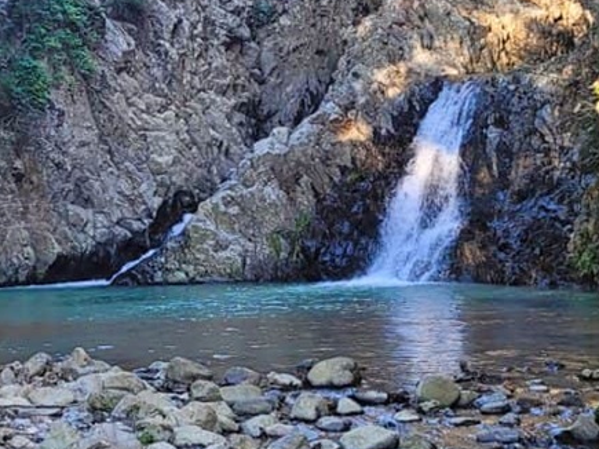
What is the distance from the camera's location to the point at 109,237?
17.0 metres

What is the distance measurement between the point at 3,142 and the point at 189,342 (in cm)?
871

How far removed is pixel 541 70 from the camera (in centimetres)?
1656

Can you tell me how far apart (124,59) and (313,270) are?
5.73 metres

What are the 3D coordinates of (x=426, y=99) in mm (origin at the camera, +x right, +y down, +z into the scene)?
(2281, -2261, 17495)

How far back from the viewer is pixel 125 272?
16.3m

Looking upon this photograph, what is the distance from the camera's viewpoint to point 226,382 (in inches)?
278

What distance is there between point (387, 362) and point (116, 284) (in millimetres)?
9137

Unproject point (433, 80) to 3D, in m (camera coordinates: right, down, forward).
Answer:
(2.44, -2.64, 17.72)

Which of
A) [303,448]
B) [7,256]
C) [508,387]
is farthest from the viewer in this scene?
[7,256]

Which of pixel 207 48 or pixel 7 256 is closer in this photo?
pixel 7 256

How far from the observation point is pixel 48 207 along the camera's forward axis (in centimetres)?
1650

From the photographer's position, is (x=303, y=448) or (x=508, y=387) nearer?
(x=303, y=448)

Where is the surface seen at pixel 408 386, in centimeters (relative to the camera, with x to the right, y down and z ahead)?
(73, 109, 668)

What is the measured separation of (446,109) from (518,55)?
311cm

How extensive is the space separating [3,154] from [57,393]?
1095cm

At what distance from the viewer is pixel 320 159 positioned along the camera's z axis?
1706 cm

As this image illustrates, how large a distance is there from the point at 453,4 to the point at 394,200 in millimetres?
4843

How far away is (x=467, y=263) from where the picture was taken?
608 inches

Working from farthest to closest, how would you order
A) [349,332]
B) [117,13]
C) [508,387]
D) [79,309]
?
[117,13]
[79,309]
[349,332]
[508,387]

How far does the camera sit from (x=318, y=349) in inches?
336

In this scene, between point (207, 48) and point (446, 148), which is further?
point (207, 48)

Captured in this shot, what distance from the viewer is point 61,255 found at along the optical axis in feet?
53.5
